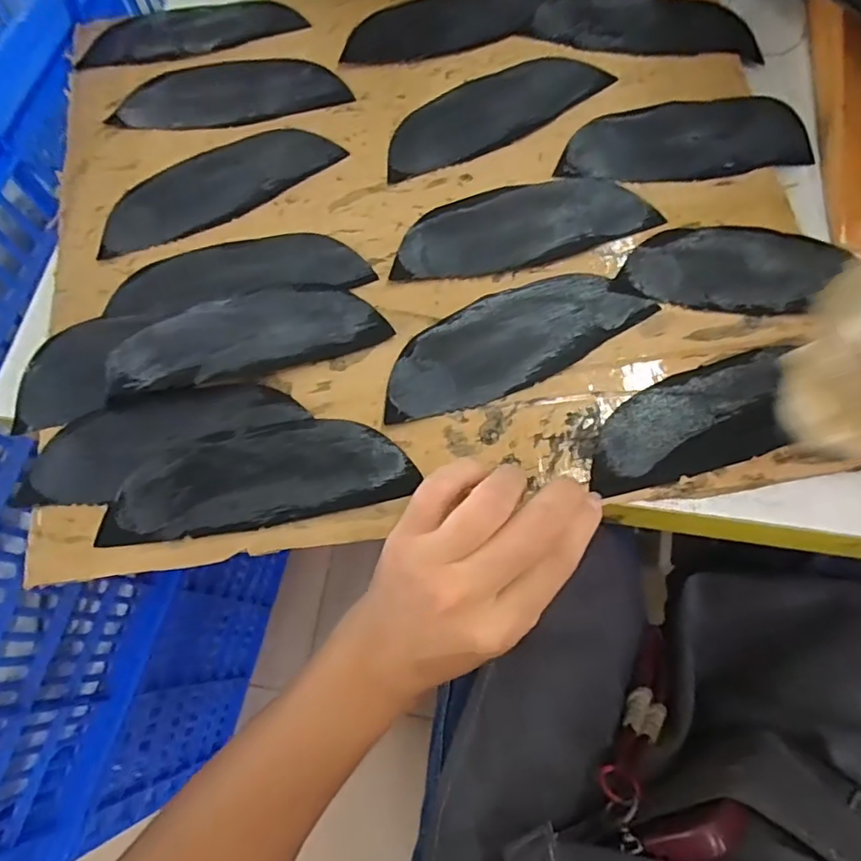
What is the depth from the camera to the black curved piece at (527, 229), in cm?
30.1
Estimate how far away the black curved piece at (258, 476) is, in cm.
26.2
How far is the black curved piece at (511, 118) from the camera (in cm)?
32.7
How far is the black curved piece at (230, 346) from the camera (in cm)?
28.0
